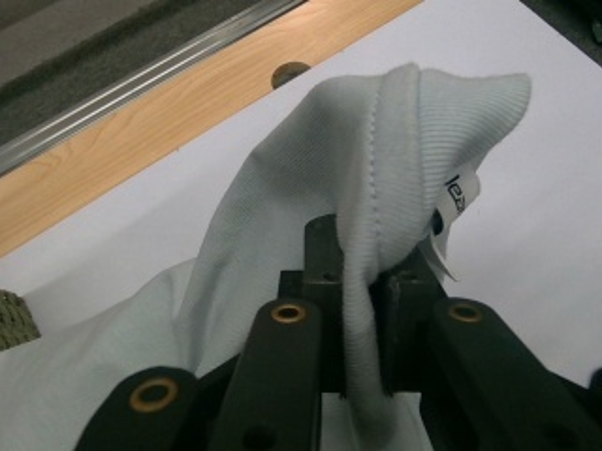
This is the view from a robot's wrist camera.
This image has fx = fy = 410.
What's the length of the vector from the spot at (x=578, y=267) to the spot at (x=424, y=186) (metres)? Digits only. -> 0.330
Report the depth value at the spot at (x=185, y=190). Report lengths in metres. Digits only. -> 0.380
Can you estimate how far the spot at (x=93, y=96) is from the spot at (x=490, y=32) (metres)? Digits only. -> 1.113
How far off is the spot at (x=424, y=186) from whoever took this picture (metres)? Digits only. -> 0.082
